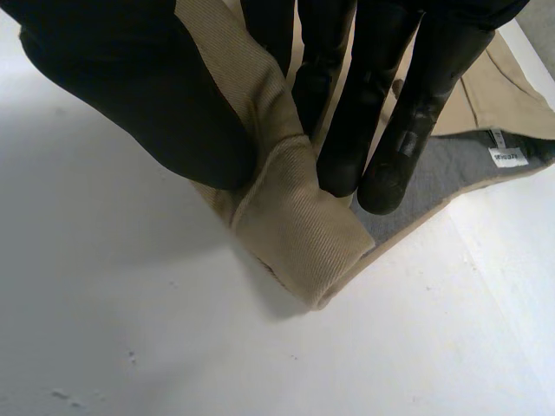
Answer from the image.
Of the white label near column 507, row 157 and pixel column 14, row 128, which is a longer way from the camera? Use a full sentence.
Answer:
Between the white label near column 507, row 157 and pixel column 14, row 128, the object deeper in the scene is the white label near column 507, row 157.
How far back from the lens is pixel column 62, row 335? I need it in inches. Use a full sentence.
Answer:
From the viewpoint of this photo, pixel column 62, row 335 is 3.5 inches away.
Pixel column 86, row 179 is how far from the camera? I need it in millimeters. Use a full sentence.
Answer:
Seen from the camera, pixel column 86, row 179 lies at a depth of 104 millimeters.
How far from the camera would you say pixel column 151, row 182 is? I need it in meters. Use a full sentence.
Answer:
From where the picture was taken, pixel column 151, row 182 is about 0.114 meters away.
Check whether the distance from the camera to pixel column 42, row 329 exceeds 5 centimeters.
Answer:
yes
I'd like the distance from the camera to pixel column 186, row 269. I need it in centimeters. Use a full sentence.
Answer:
Along the camera's viewing axis, pixel column 186, row 269 is 10.9 centimeters out.
